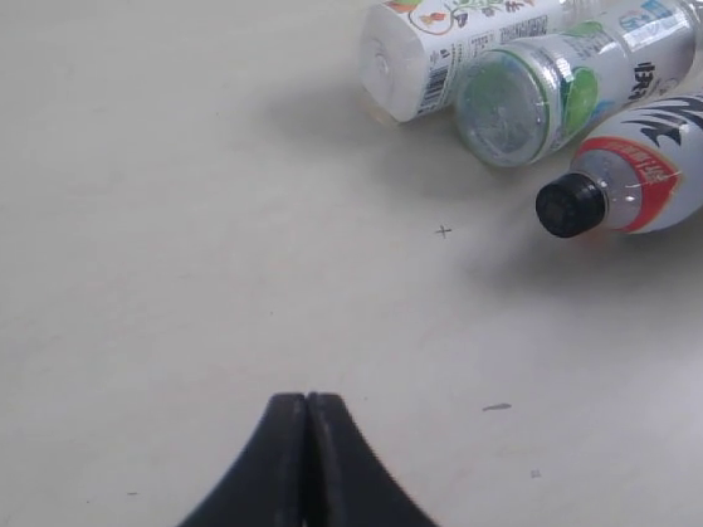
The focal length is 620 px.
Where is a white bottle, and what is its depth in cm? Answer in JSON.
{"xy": [639, 176], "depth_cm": 30.8}
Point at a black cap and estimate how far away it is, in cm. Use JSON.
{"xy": [569, 206], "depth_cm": 30.8}
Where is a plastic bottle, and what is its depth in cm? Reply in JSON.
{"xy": [532, 93], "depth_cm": 33.1}
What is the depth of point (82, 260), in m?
0.318
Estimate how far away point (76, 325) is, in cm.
29.5
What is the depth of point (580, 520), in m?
0.259
